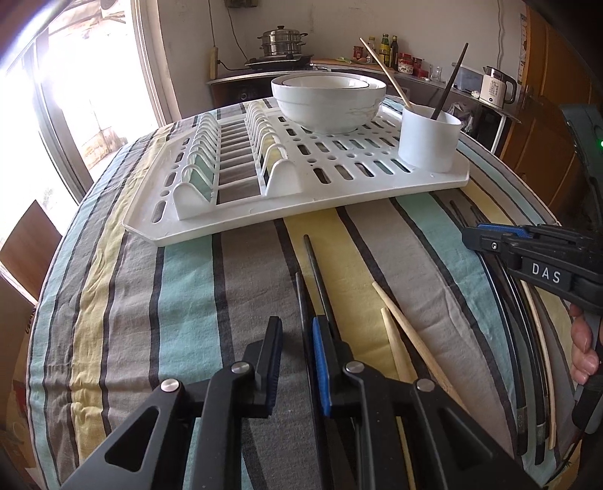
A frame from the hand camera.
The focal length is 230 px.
Can you estimate how far the spot at pixel (122,156) is from the spot at pixel (451,134), in cm? No need to be exact.
Answer: 56 centimeters
Can you estimate how far the spot at pixel (246,436) is from the spot at pixel (124,353), in cm? No need to be exact.
Answer: 10 centimeters
Can you estimate how far the spot at pixel (459,298) is from the spot at pixel (283,135), in cm? No need to be exact.
Answer: 28 centimeters
Camera-wise, the spot at pixel (246,436) or the spot at pixel (124,353), which is closer?
Answer: the spot at pixel (246,436)
Next: the spot at pixel (451,134) or the spot at pixel (459,298), which is closer to the camera?
Answer: the spot at pixel (459,298)
Is it the case that the spot at pixel (283,135) is closer to the camera than the spot at pixel (422,295)? (yes/no)
Answer: no
What distance is the spot at pixel (122,156) from the camera at, in cm? No need to be exact.
Answer: 34 centimeters
